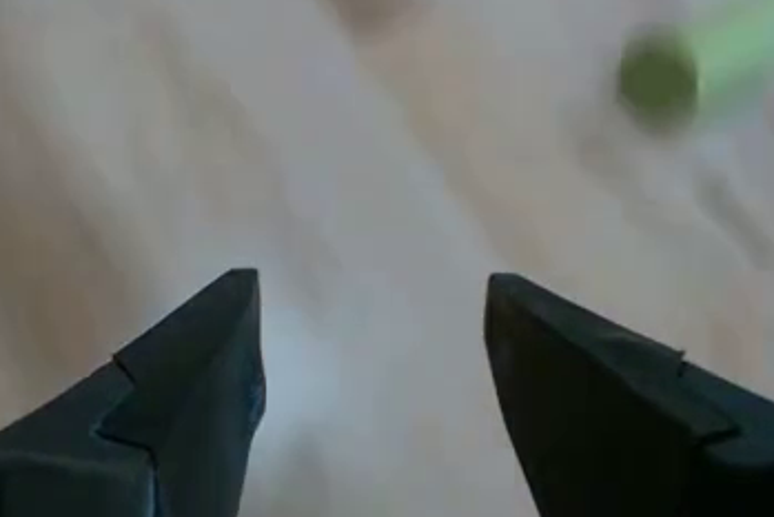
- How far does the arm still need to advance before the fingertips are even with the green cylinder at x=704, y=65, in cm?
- About 14.2 cm along the axis.
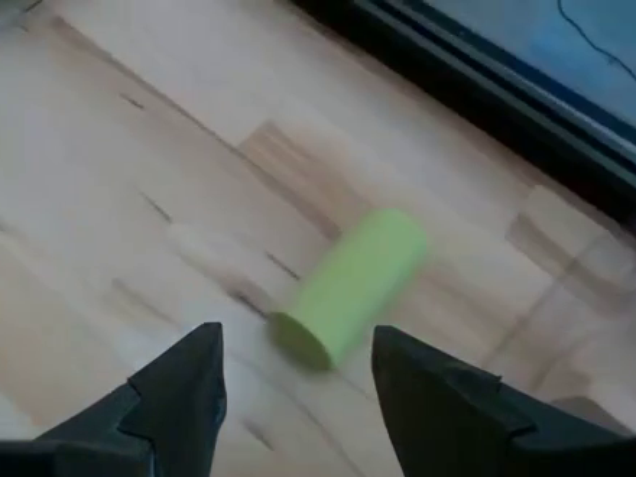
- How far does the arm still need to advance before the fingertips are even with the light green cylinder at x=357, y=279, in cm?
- About 6.5 cm along the axis.
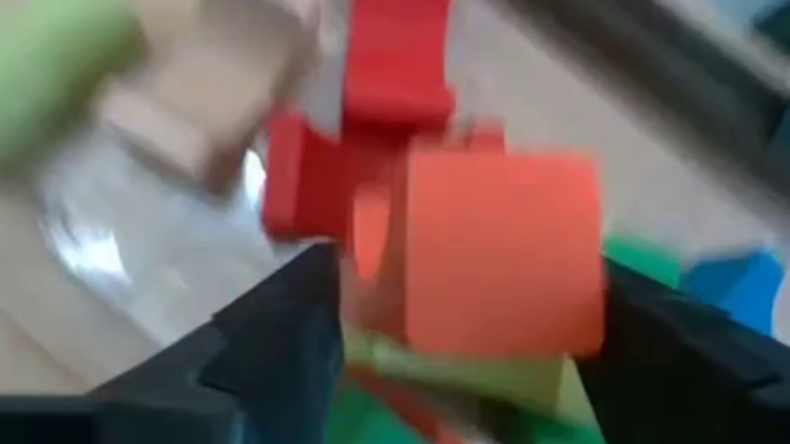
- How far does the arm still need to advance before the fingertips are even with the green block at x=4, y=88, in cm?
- About 5.1 cm along the axis.
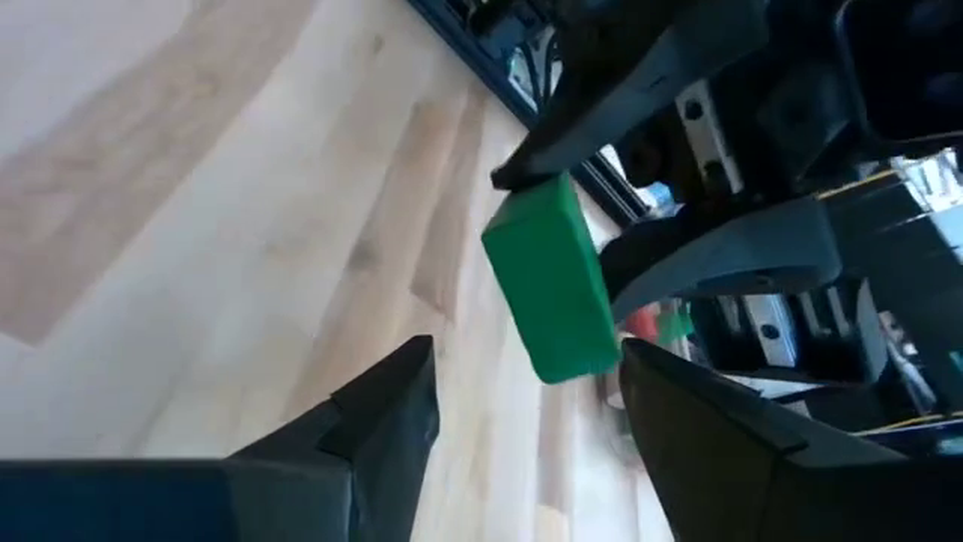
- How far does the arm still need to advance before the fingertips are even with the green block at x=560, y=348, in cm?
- About 1.3 cm along the axis.
